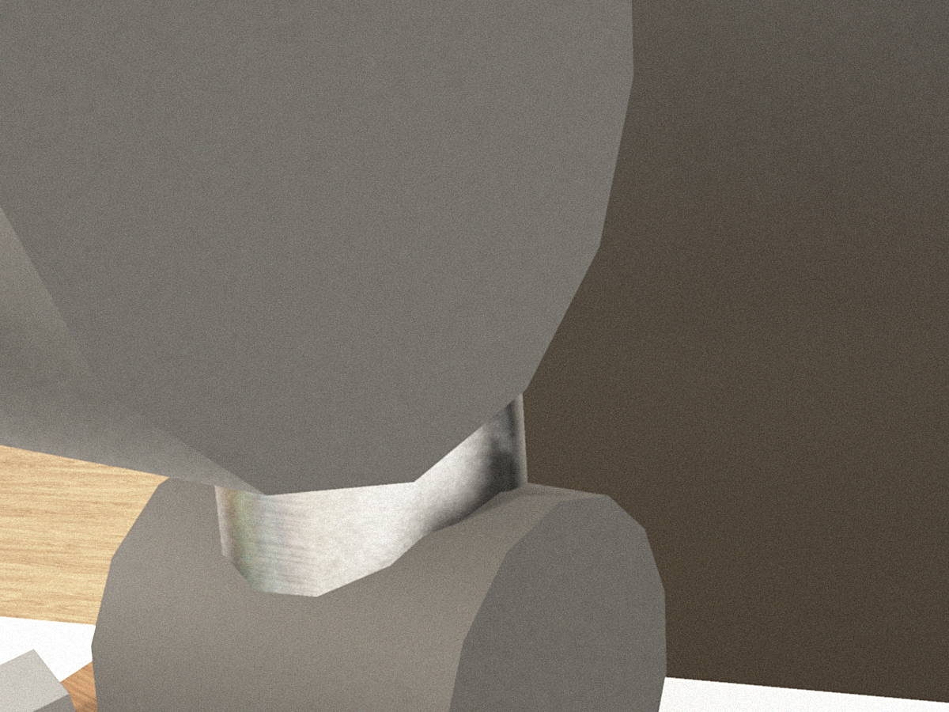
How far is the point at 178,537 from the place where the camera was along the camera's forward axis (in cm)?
39.6

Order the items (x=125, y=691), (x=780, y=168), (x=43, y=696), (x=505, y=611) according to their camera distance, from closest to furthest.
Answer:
(x=505, y=611) < (x=125, y=691) < (x=43, y=696) < (x=780, y=168)

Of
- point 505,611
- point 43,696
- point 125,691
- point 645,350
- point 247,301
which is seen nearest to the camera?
point 247,301

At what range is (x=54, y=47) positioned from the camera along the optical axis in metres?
0.121

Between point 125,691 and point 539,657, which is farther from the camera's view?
point 125,691

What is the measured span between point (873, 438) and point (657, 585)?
50.4 centimetres

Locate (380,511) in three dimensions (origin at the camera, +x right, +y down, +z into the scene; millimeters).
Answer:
(-23, 38, 355)

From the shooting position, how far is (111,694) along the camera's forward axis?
1.304ft

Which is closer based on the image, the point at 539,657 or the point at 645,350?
the point at 539,657

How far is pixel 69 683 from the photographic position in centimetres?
65.6

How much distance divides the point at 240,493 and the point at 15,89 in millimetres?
256

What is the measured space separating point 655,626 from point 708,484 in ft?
1.751

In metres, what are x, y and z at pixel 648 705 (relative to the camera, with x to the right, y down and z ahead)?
(0.049, 0.099, 0.414)

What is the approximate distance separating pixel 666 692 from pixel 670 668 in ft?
1.488

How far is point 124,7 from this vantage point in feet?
0.417

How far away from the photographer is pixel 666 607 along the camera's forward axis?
99.3 cm

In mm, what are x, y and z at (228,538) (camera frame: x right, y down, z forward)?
(-64, 47, 380)

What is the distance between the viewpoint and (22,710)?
0.566 m

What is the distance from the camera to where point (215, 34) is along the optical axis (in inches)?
5.36

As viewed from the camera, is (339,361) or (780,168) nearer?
(339,361)

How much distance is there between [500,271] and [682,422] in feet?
2.490

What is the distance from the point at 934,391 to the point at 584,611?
532mm

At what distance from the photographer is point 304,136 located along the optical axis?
0.147 metres
